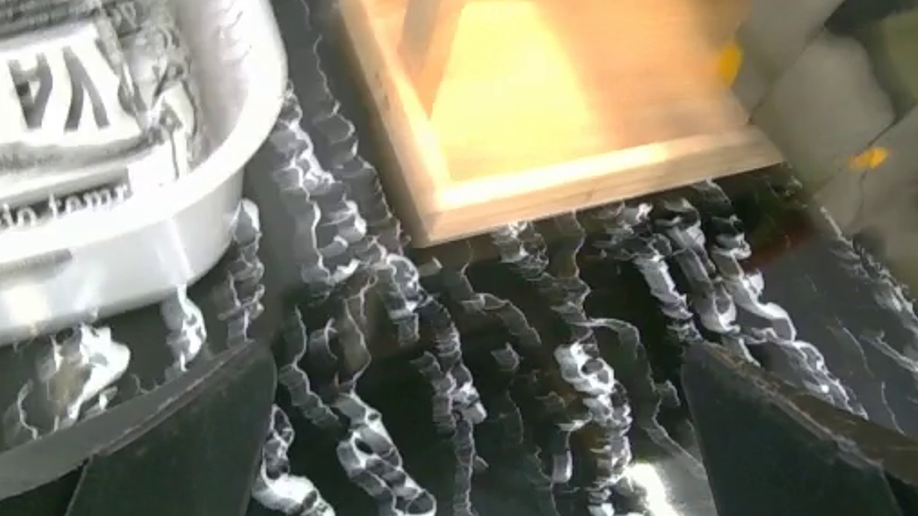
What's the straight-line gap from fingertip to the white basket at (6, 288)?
31.9 cm
